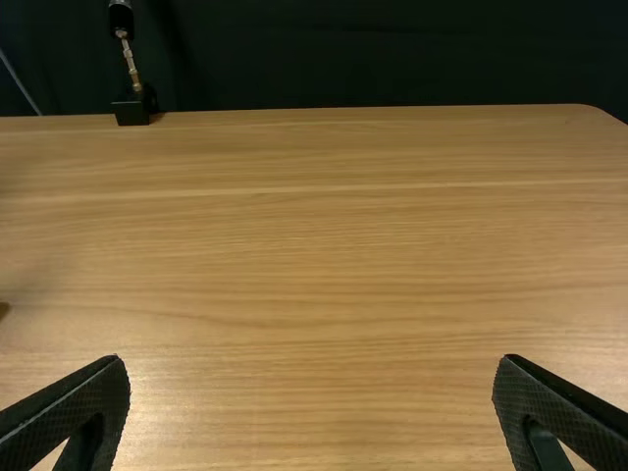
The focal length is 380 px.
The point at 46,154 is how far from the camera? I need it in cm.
48.6
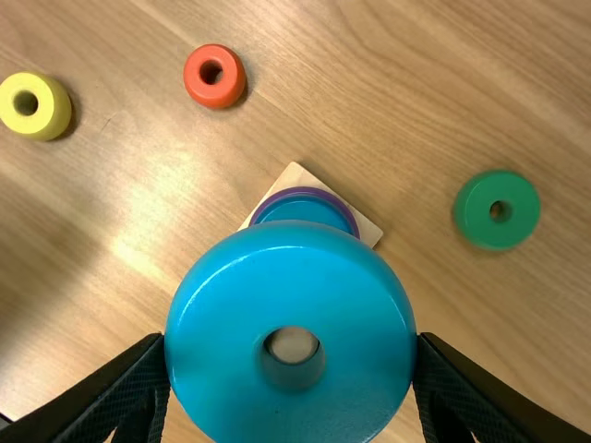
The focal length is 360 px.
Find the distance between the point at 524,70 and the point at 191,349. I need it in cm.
29.8
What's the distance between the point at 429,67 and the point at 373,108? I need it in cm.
5.0
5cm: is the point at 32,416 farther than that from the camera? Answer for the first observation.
yes
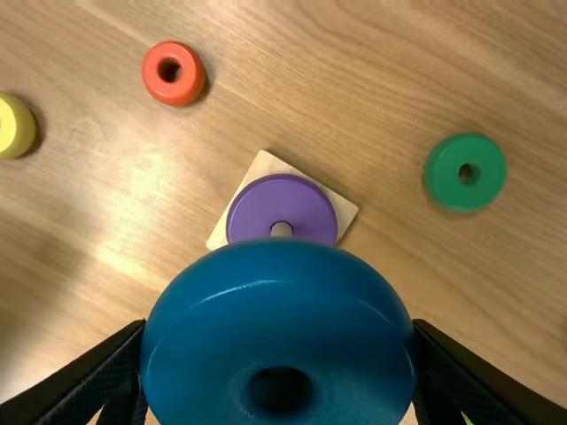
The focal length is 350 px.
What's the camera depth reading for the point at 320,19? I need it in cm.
25.0
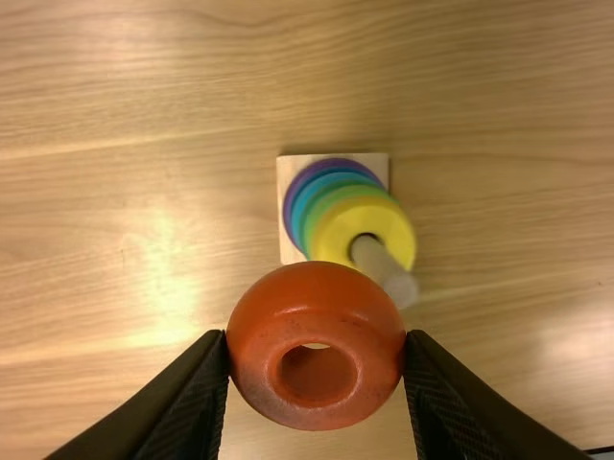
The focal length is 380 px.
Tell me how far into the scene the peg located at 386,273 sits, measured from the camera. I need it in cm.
13.3
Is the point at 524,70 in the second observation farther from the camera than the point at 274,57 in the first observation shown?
no
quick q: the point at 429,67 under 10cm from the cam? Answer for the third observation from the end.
no
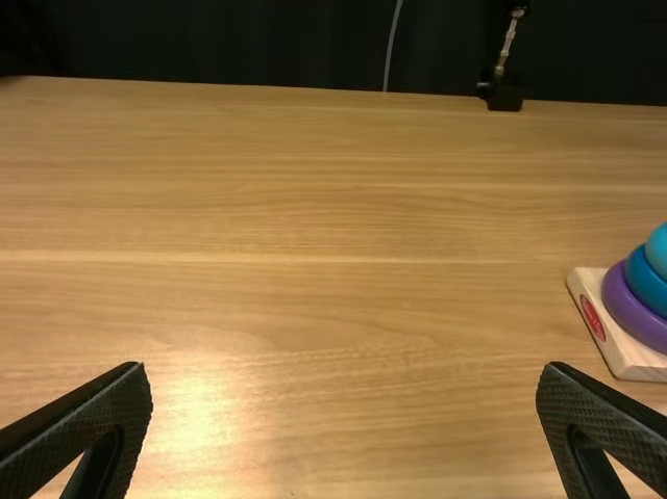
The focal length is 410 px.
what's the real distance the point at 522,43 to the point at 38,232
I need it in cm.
63.6
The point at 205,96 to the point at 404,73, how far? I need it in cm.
27.7
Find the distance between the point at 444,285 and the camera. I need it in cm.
30.2
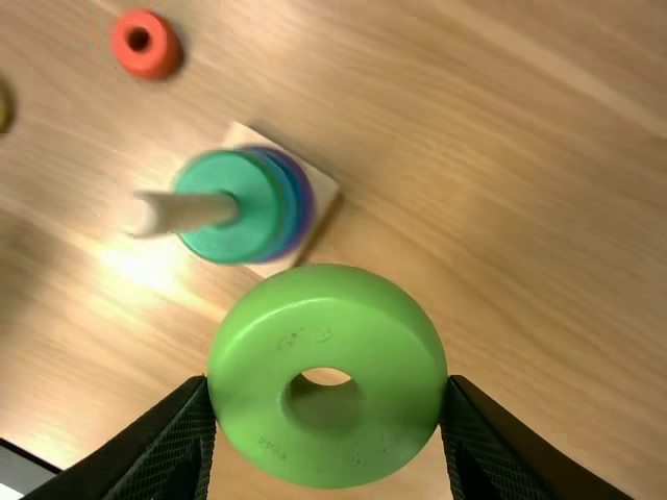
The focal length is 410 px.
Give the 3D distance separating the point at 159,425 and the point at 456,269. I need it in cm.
26.5
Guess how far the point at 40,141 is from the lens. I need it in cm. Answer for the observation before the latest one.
42.4
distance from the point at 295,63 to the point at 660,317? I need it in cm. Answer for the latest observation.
33.1
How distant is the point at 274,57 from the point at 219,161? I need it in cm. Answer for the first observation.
26.5
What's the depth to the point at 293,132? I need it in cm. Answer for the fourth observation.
29.3
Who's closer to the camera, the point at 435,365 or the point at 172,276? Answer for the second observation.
point at 435,365
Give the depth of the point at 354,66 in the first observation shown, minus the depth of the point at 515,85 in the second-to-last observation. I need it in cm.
8.3
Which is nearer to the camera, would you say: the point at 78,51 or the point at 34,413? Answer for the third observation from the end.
point at 78,51
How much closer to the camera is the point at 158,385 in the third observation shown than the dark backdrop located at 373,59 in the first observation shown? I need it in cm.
53.8
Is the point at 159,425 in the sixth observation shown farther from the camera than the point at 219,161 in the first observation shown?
no
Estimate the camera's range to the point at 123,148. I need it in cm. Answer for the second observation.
27.6
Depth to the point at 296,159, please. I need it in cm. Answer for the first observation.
46.5
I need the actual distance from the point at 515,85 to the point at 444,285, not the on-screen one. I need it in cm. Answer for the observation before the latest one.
38.0
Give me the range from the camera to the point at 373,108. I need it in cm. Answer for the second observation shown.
26.6
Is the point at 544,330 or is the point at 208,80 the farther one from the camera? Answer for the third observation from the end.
point at 544,330
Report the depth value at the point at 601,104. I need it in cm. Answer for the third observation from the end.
30.6
